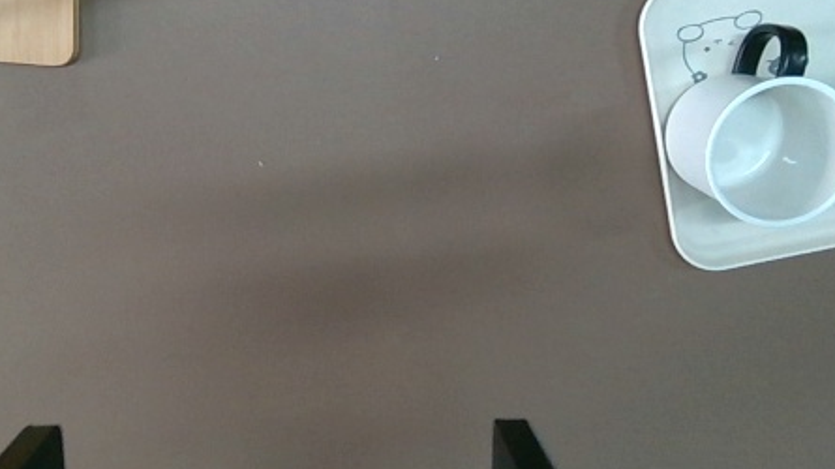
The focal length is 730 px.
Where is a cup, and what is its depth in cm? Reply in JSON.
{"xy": [770, 147], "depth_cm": 52.5}
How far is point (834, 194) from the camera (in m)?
0.452
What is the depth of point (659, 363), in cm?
56.2
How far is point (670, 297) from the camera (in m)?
0.552
